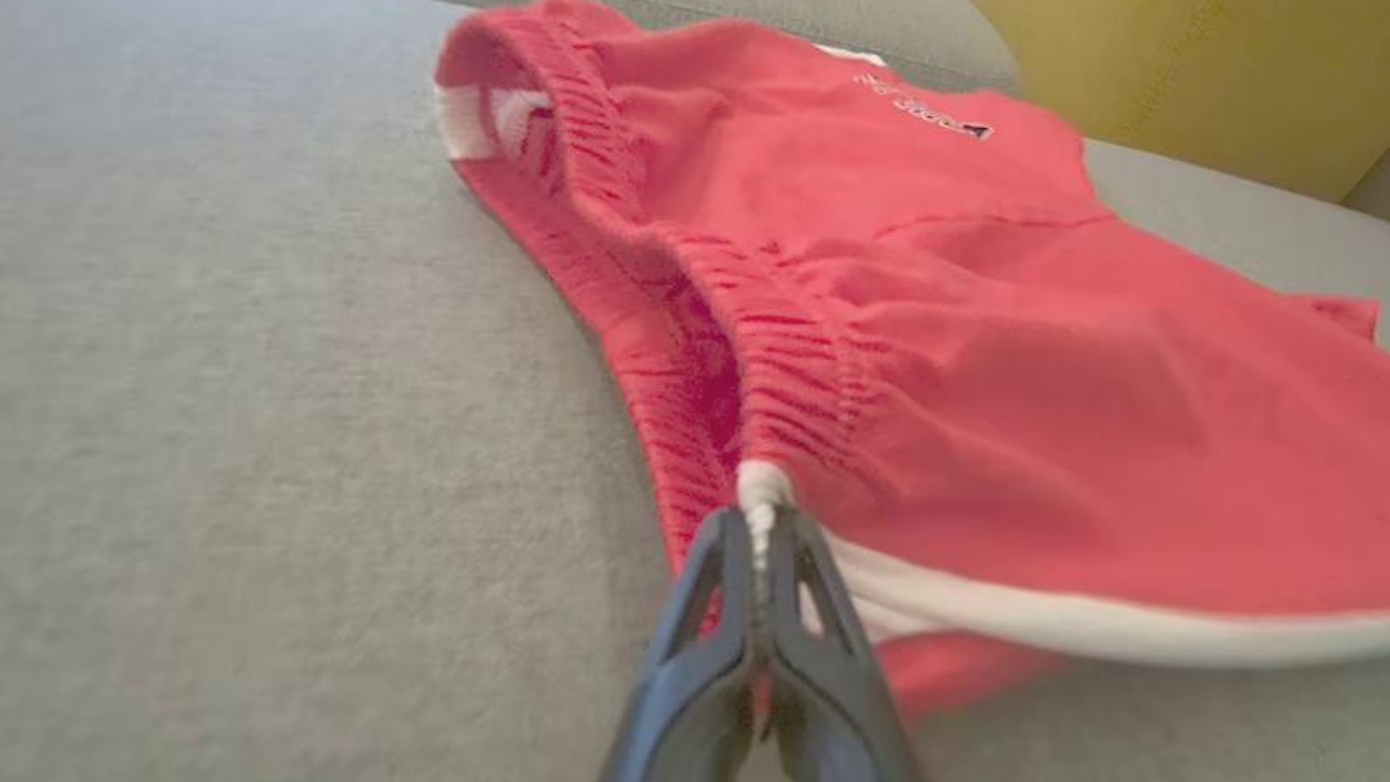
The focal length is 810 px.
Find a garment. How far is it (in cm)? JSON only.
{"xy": [1113, 454], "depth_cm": 19.2}
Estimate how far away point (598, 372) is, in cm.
18.8
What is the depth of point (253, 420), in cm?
15.3
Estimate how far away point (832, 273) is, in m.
0.174
